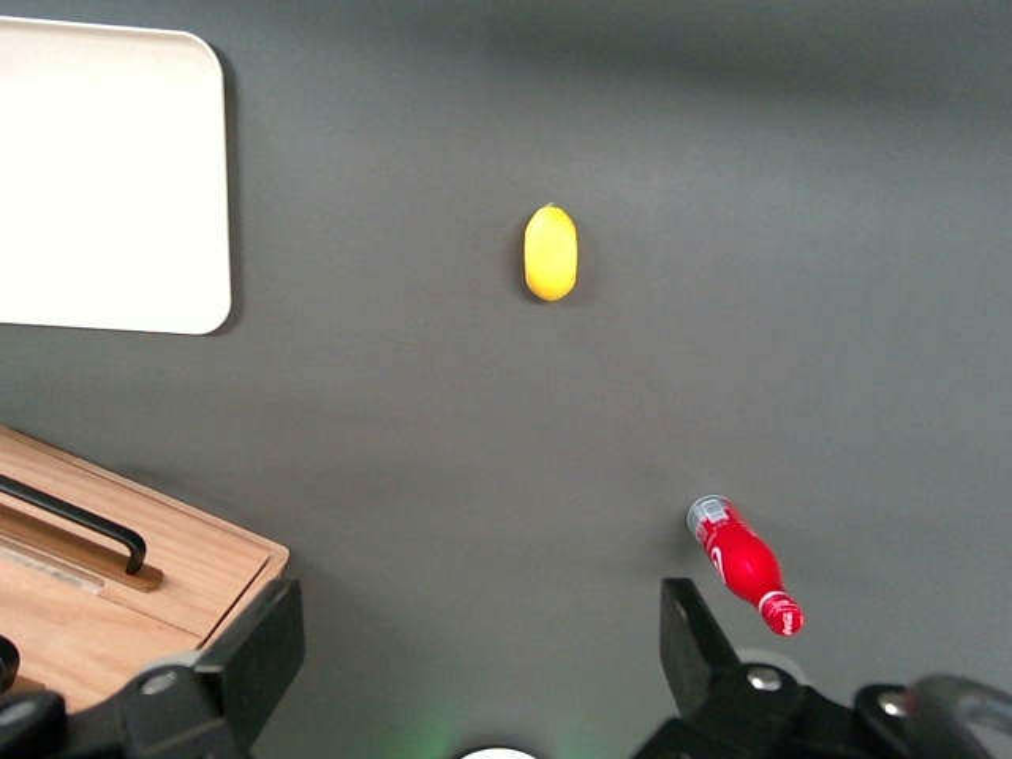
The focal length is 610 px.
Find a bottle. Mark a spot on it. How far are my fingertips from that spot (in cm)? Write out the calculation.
Where the fingertips would meet: pixel (474, 589), depth ≈ 15.5 cm
Bottle: pixel (747, 565), depth ≈ 51.8 cm
Forward = object depth - fingertip depth = 51.8 - 15.5 = 36.3 cm
Right of the fingertips ≈ 21.0 cm
Down from the fingertips ≈ 10.5 cm
Straight-line distance = sqrt(forward^2 + right^2 + down^2) = sqrt(36.3^2 + 21.0^2 + 10.5^2) = 43.2 cm
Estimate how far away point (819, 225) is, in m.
0.59
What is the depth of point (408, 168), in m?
0.56
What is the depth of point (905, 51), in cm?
55.9
